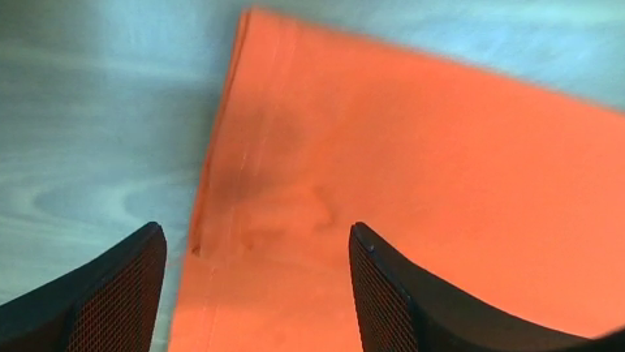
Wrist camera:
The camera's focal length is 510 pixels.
Quick check: fingertips to the orange cloth at x=542, y=200, along the approach axis, how far (mm)? Digits only.
Answer: 43
How much lateral travel brings the tool tip in line with the orange cloth at x=542, y=200 (mm)? Digits only. Use signs: + is left.
Answer: -118
